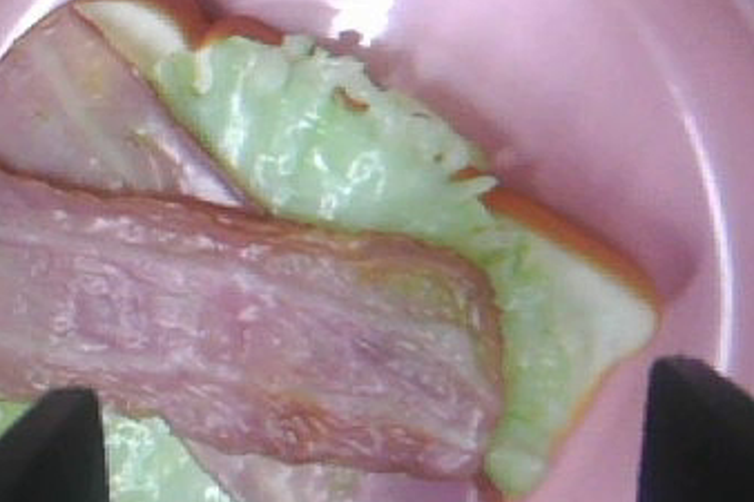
Operator: Can you confirm the jaws are lined up with the reddish-pink bacon strip at <286, 340> to within 20 millimeters? Write 1 for yes and 0 for no.
Robot: 0
Operator: Could you estimate how far the reddish-pink bacon strip at <286, 340> is from the camera? Reply in plain English.
Robot: The reddish-pink bacon strip at <286, 340> has a depth from the camera of 200 millimeters.
